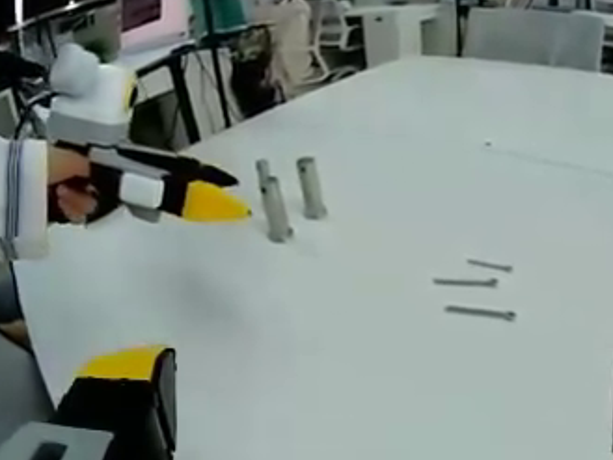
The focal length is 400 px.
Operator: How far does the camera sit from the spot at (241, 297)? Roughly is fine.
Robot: 34 cm
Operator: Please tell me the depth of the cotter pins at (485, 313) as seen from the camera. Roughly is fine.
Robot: 27 cm
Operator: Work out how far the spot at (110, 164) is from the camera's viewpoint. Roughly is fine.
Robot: 26 cm
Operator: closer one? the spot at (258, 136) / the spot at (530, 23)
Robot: the spot at (258, 136)
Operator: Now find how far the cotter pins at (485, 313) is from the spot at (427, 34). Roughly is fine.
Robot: 379 cm
